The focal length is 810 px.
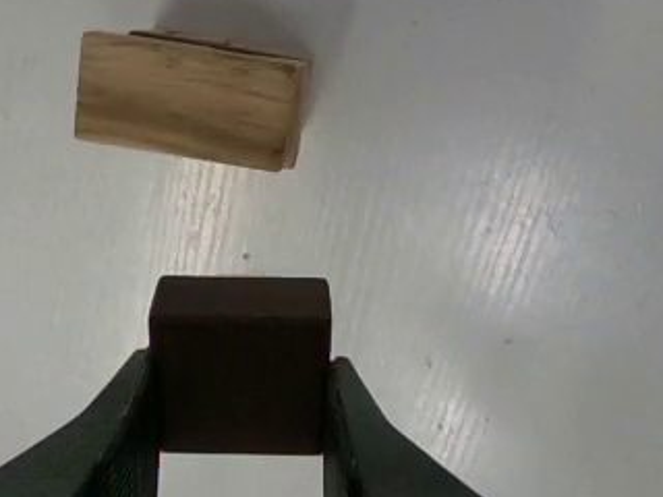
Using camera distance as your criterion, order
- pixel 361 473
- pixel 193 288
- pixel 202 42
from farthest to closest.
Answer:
pixel 202 42 → pixel 193 288 → pixel 361 473

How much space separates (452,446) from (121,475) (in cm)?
28.2

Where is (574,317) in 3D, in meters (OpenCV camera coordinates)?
(0.099, 0.028, 0.335)

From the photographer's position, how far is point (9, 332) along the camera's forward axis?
34.0 centimetres

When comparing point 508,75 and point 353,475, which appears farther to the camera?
point 508,75

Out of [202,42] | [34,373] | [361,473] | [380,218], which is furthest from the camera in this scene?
[34,373]

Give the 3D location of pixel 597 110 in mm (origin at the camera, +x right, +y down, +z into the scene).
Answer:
(99, -51, 312)

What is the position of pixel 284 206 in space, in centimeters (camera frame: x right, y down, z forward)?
(-1.9, -1.7, 32.3)

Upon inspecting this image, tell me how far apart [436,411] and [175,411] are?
228 millimetres

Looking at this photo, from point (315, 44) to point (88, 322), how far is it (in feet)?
0.486

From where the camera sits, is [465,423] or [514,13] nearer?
[514,13]

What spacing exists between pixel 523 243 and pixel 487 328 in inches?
1.50

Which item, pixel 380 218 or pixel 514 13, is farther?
pixel 380 218

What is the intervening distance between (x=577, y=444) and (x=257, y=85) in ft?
0.725

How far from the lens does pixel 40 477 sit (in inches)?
3.30

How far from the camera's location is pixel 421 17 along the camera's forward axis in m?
0.303

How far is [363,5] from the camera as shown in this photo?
30.1cm

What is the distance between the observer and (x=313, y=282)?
0.460ft

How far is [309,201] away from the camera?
0.322 metres

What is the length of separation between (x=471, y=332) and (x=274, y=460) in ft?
0.828

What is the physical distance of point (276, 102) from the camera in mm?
223

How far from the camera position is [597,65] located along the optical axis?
30.7 cm

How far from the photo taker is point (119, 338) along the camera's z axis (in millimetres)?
340
